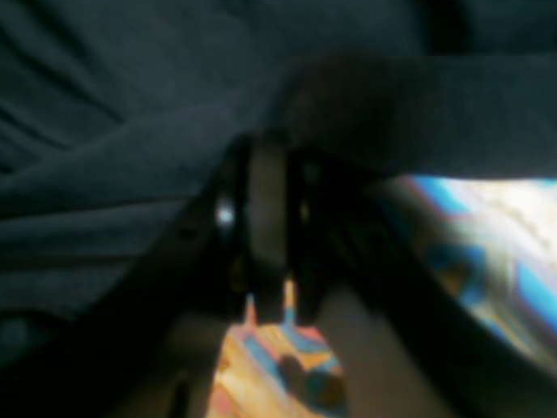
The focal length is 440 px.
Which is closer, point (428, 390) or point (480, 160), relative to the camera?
point (428, 390)

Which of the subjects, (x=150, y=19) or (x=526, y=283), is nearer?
(x=526, y=283)

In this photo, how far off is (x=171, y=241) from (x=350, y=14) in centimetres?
8.1

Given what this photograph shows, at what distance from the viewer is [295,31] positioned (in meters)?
0.13

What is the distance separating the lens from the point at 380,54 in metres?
0.12

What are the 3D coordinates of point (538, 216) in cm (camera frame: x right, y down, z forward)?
(6.1, 0.2, 10.3)

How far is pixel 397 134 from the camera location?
112mm

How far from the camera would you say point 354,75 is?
0.12 metres

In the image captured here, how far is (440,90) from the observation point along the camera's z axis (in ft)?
0.35

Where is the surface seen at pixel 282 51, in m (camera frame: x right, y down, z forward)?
(0.001, -0.046, 0.127)

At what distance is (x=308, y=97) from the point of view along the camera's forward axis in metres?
0.12

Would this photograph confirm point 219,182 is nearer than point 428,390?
No

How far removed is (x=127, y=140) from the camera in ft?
0.49

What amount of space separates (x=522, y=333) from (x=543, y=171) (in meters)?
0.04

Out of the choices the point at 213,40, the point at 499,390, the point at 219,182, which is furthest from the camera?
the point at 213,40

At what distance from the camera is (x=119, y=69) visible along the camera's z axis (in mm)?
149

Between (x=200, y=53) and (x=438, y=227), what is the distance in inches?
3.49

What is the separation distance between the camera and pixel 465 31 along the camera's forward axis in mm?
105

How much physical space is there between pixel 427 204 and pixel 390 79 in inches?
1.31

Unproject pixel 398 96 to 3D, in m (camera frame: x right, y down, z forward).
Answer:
(0.030, -0.028, 0.111)

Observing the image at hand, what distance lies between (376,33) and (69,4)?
0.11 meters

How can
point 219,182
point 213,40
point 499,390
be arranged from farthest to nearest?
point 213,40, point 219,182, point 499,390

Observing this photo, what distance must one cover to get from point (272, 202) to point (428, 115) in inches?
1.89
